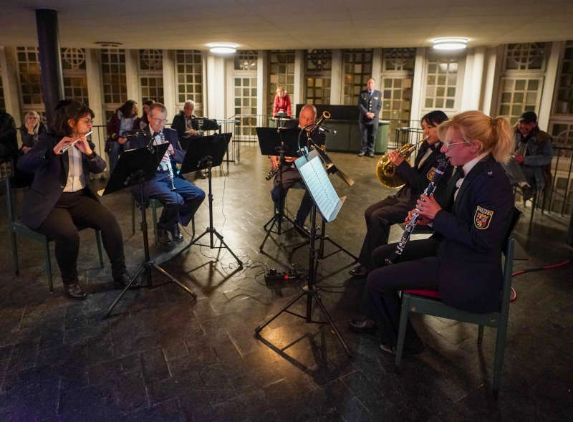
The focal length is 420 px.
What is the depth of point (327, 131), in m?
3.223
